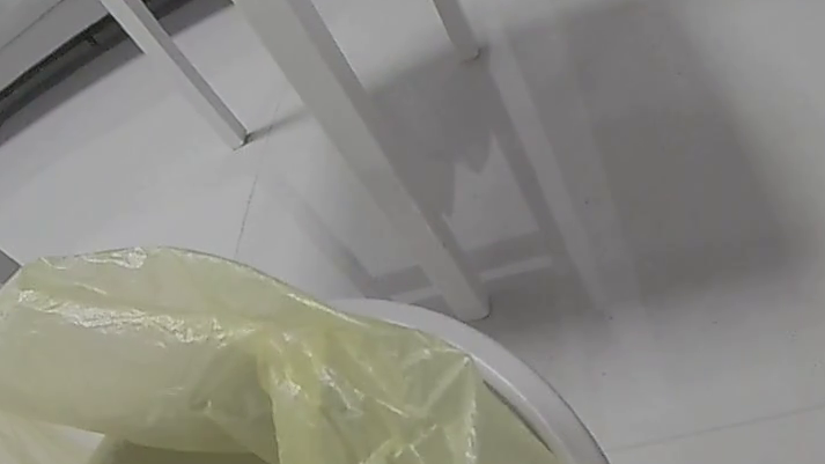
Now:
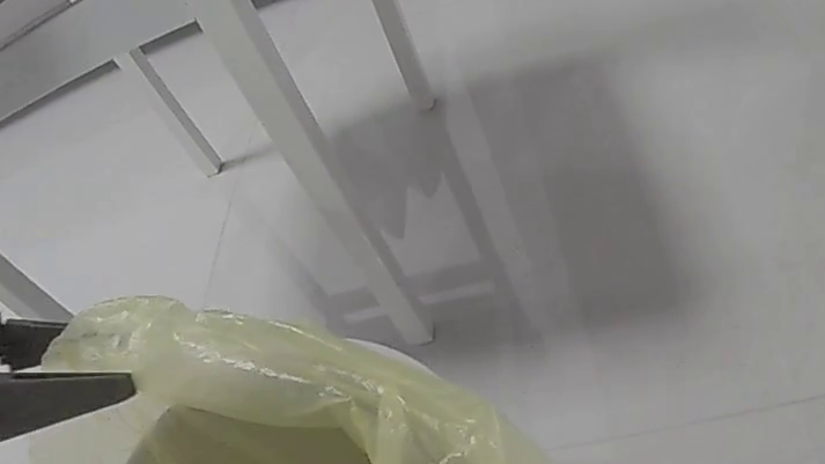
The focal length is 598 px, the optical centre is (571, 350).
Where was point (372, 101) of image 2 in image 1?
[411, 54]
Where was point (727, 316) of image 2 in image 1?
out of view
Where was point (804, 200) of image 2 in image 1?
out of view
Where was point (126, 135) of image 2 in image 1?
[152, 120]
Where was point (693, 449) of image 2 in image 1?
[819, 439]
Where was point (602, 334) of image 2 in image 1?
[695, 300]
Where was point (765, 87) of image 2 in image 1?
out of view
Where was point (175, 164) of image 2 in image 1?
[199, 142]
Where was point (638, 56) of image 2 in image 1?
out of view
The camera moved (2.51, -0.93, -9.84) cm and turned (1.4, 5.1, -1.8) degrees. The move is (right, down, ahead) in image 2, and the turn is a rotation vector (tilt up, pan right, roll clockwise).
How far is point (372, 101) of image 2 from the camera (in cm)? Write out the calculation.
Same point in image 1: (411, 54)
Lens distortion: too large to triangulate
Depth ≈ 79.2 cm
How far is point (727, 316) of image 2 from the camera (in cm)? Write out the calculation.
Same point in image 1: out of view, so can't triangulate
Depth ≈ 53.0 cm
